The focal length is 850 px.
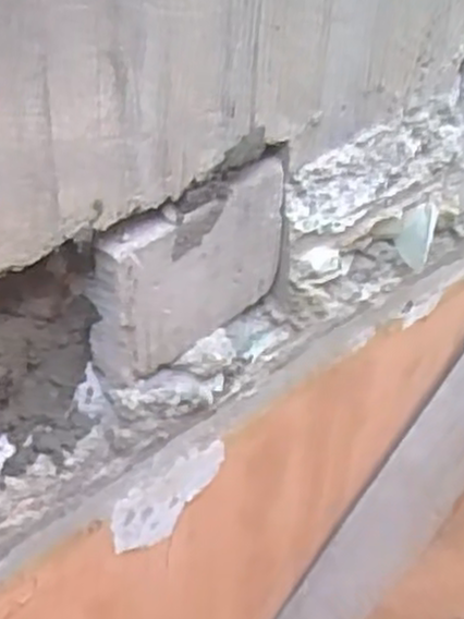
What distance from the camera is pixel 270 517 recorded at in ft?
4.752

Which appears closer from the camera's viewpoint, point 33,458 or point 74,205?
point 74,205

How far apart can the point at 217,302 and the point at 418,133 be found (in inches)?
16.43

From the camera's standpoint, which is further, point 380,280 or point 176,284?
point 380,280

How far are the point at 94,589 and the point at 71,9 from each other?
2.395 feet

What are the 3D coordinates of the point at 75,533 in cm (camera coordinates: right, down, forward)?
(-18.4, 26.2, 100.9)

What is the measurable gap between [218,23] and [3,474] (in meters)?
0.511

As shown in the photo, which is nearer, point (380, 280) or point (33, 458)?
point (33, 458)

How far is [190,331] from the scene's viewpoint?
3.345 ft

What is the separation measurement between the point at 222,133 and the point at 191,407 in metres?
0.345

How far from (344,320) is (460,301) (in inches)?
15.21

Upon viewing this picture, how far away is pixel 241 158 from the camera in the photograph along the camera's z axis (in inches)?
36.37

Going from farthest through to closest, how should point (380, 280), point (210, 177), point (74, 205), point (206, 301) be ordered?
point (380, 280) > point (206, 301) > point (210, 177) > point (74, 205)

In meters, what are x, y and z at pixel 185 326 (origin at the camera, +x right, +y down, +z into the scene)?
(-0.055, 0.019, 1.008)

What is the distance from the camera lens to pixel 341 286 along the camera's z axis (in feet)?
4.012

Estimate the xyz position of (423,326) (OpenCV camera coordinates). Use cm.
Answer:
(33.1, 2.8, 151.3)

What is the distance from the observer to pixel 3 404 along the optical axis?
889mm

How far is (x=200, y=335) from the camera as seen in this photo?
3.398 ft

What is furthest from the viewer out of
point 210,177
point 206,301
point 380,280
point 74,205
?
point 380,280

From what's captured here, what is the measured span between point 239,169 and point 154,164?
12.9 centimetres

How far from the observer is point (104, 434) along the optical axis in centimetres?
98.5

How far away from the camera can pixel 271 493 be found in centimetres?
141.9

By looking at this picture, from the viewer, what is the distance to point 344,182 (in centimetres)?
110.8
